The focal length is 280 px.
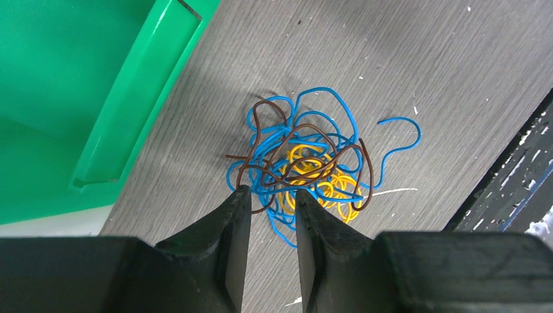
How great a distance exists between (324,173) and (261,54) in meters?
0.085

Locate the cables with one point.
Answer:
[303,163]

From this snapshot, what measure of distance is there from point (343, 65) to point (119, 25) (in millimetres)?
136

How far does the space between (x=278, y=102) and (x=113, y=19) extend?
0.102 meters

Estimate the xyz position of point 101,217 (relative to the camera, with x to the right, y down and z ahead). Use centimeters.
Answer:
(-9.1, 3.1, 14.5)

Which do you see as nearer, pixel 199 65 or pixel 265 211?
pixel 199 65

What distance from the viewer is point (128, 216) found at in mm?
185

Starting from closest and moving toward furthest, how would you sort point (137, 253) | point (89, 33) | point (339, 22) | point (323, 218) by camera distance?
point (137, 253) → point (323, 218) → point (89, 33) → point (339, 22)

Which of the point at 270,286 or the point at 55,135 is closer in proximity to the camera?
the point at 55,135

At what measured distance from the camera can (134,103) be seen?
0.126m

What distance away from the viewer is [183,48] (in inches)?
5.08

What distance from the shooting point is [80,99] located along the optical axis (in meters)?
0.152

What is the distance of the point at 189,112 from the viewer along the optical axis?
6.81 inches

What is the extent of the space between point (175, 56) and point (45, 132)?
89 mm

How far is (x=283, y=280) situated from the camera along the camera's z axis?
0.243m

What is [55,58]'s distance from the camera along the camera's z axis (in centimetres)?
14.3

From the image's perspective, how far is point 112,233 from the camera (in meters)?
0.186

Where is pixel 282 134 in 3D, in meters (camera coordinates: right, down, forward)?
(0.004, -0.016, 0.187)
